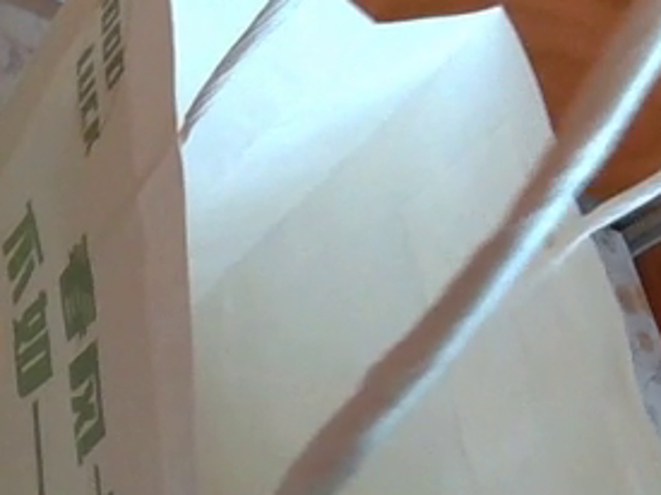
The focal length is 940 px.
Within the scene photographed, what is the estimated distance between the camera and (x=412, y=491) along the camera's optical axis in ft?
0.746

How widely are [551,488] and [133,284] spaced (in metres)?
0.106

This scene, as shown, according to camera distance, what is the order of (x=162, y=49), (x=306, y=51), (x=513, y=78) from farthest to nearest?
(x=513, y=78), (x=306, y=51), (x=162, y=49)

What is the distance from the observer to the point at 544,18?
27.16 inches

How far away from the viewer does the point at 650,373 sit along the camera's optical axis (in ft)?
2.531

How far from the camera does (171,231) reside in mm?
141

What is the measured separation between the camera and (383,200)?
0.249m

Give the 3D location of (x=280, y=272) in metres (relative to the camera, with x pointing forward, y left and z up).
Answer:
(0.259, 0.014, -0.007)

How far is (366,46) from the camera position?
209mm

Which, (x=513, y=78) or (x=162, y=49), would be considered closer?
(x=162, y=49)

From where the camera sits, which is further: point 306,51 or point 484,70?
point 484,70

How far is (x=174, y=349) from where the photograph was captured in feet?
0.442

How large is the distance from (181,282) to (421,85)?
0.381 ft

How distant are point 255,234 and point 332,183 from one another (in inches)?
0.99

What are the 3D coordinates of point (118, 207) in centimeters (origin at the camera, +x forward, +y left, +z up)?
(16.0, 3.7, 0.7)

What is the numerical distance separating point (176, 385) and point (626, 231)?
824mm

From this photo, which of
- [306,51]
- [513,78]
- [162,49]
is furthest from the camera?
[513,78]

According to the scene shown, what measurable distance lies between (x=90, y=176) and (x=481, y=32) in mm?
106

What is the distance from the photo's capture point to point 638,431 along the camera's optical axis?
194 mm

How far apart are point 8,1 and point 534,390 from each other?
418 millimetres

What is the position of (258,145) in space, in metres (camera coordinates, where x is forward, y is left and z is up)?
(0.225, 0.017, 0.024)

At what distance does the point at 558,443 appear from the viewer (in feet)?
0.674
